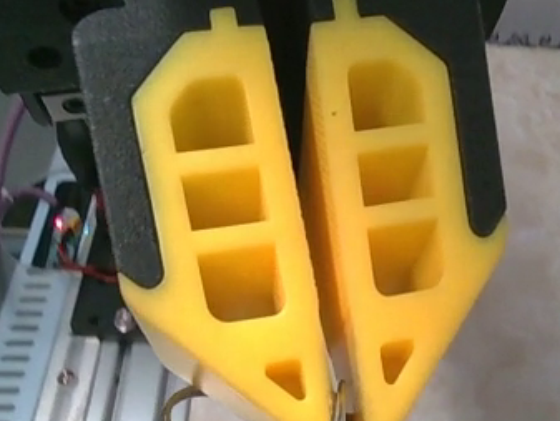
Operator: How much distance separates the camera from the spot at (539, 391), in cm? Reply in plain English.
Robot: Seen from the camera, the spot at (539, 391) lies at a depth of 40.0 centimetres.
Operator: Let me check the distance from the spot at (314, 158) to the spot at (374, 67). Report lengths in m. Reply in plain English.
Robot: The spot at (314, 158) and the spot at (374, 67) are 0.016 metres apart.
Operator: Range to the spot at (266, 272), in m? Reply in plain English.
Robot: The spot at (266, 272) appears at a camera distance of 0.094 metres.
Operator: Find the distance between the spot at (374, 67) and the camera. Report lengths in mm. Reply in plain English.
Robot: The camera sees the spot at (374, 67) at a depth of 96 millimetres.
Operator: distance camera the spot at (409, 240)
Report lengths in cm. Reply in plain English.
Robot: The range from the camera to the spot at (409, 240) is 9.5 centimetres.
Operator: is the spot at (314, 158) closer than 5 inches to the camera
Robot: yep
